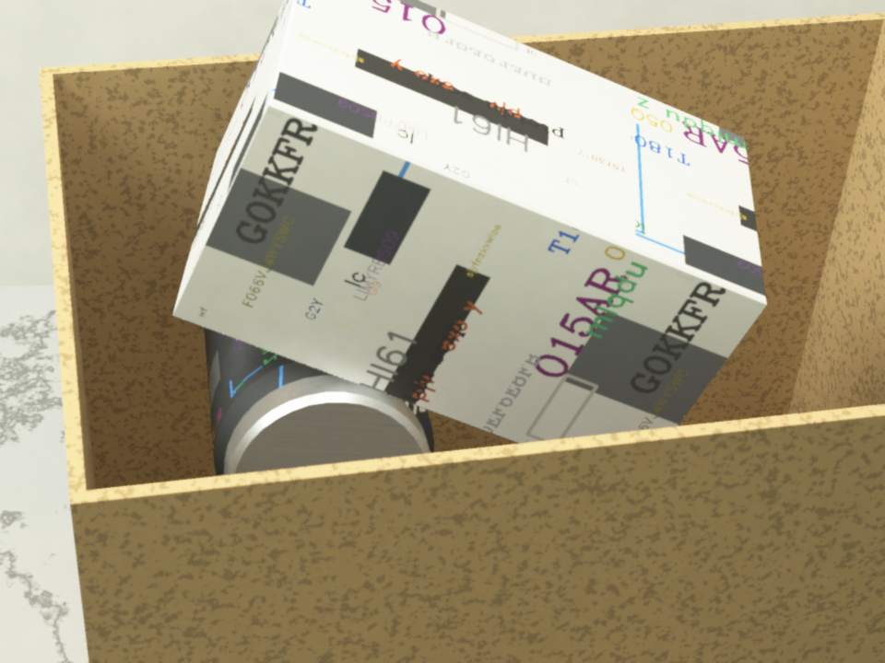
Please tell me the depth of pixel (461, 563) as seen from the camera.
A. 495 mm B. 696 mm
A.
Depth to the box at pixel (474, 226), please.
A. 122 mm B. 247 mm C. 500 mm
C.
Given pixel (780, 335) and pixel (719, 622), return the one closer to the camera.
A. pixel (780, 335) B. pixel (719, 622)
B.
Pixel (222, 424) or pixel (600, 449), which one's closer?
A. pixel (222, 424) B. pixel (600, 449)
B.
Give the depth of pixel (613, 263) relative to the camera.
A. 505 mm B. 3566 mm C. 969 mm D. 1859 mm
A.
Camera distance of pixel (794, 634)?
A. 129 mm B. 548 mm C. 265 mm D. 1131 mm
B.
